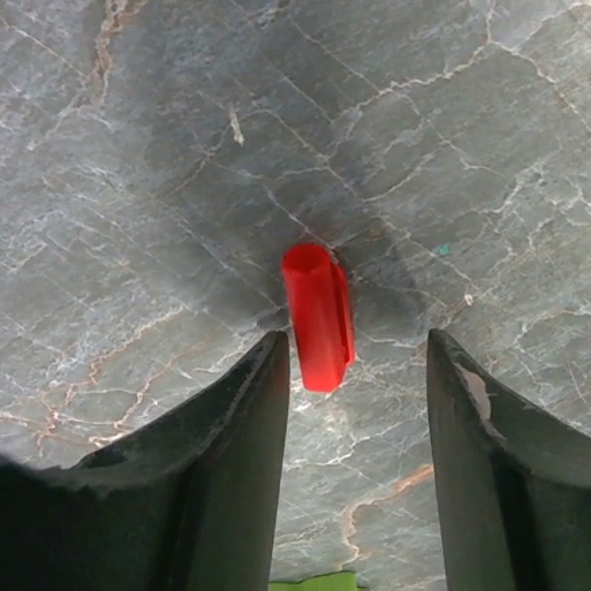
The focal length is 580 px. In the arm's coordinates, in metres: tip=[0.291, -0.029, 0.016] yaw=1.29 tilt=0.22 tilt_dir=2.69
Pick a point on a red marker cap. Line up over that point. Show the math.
Red marker cap: at (319, 317)
Where the gripper would land: (356, 339)
Offset right in the picture ≈ -0.009 m
Offset up in the picture ≈ 0.013 m
Picture right, in the arm's axes = (cos(yaw), sin(yaw)) = (cos(1.29), sin(1.29)) = (0.277, 0.961)
Picture up, in the arm's axes = (-sin(yaw), cos(yaw)) = (-0.961, 0.277)
Move = offset right · picture right + offset up · picture up = -0.009 · (0.277, 0.961) + 0.013 · (-0.961, 0.277) = (-0.015, -0.005) m
New position = tip + move = (0.291, -0.029) + (-0.015, -0.005) = (0.276, -0.034) m
Length of the move = √((-0.015)² + (-0.005)²) = 0.016 m
Lined up before the move (within 0.02 m)? 0.016 < 0.02, so yes
